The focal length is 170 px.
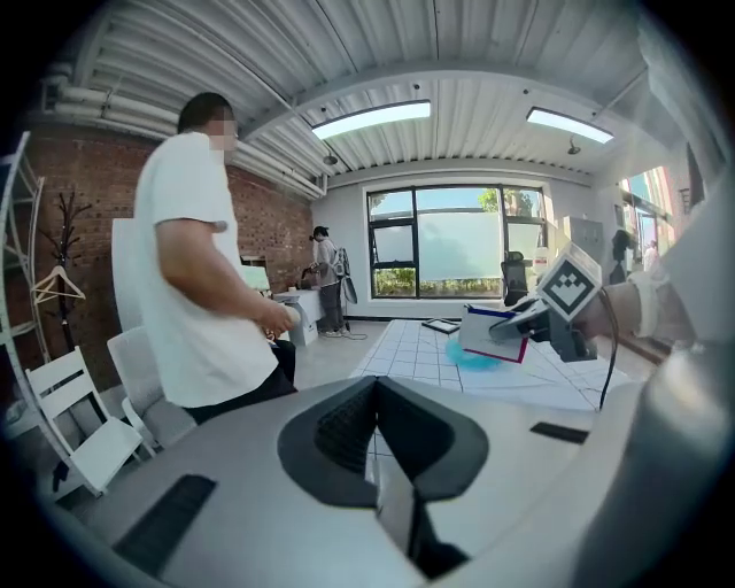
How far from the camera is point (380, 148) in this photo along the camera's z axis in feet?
7.242

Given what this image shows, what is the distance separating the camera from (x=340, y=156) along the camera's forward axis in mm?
2358

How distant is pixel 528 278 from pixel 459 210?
169.6 cm

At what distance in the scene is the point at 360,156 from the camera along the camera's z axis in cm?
240.1

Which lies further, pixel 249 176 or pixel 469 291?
pixel 469 291

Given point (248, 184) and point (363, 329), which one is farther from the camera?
point (363, 329)

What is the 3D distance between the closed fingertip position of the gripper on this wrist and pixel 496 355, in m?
0.288

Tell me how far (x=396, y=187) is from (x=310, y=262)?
2228 mm

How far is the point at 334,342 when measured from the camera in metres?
2.438

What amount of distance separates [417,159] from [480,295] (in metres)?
2.688

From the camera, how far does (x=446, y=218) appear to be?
292.8 cm

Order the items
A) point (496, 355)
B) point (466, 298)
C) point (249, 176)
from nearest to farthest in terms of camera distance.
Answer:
point (496, 355) → point (249, 176) → point (466, 298)

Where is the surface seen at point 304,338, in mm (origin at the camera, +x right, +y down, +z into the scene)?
(-911, 626, 2324)

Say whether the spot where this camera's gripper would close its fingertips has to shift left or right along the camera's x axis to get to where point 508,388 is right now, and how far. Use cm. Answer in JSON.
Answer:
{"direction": "right", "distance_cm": 31.2}

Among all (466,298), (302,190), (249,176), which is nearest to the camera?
(249,176)

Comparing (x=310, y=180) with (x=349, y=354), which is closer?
(x=349, y=354)

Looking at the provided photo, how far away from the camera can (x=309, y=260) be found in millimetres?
3302

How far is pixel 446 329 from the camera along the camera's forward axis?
687mm

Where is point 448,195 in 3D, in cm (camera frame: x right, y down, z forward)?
(145.5, -181.9, 284.3)

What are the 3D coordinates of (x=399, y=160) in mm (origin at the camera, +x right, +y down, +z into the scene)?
(497, -2289, 2551)

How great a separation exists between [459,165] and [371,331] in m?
3.149

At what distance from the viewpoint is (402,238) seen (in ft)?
10.553

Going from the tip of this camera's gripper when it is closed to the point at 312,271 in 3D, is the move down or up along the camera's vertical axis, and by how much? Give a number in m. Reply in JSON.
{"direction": "up", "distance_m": 0.375}

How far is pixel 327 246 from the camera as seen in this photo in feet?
7.859

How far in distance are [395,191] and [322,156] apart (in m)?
1.483

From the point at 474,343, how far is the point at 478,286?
3.211m

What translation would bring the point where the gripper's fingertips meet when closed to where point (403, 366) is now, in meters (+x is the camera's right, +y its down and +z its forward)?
(0.086, 0.151, 0.351)
